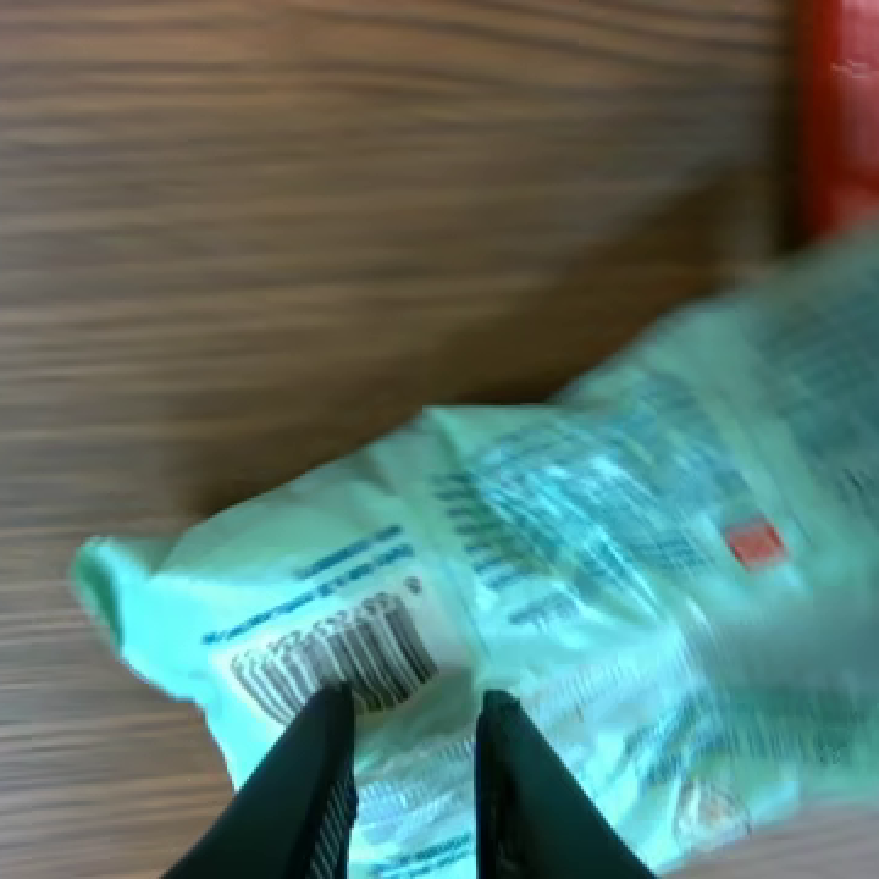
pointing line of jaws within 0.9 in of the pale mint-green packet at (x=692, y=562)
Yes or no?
no
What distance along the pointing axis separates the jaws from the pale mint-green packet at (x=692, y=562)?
Something like 0.8 in.
